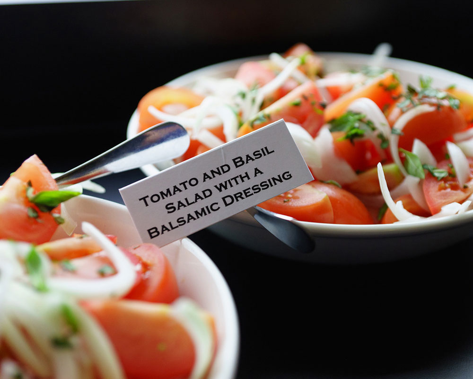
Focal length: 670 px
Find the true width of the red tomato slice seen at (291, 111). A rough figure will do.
0.03 metres
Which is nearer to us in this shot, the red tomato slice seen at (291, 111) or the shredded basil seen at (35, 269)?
the shredded basil
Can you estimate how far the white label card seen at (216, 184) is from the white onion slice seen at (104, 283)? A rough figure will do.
0.08 metres
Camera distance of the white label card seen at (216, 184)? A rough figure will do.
0.32 metres
